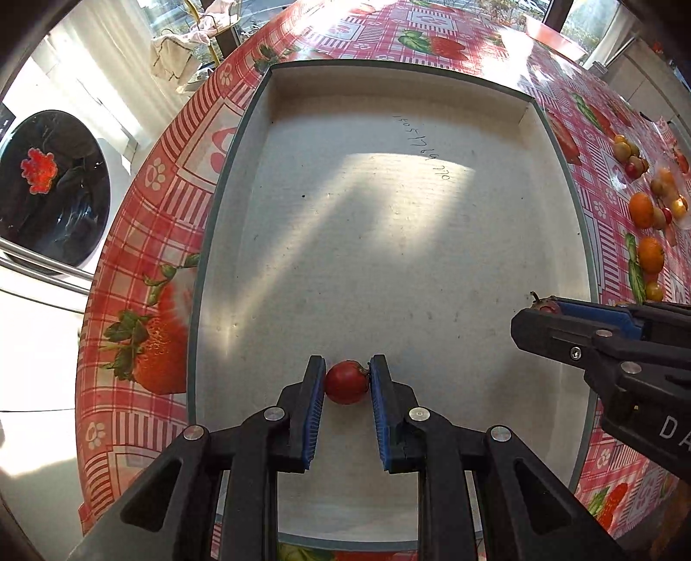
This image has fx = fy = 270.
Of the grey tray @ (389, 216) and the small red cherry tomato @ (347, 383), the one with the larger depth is the grey tray.
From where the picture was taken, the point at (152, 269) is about 4.8 inches away.
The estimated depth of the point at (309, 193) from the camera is 5.9 inches.
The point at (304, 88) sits 6.2 inches from the camera.
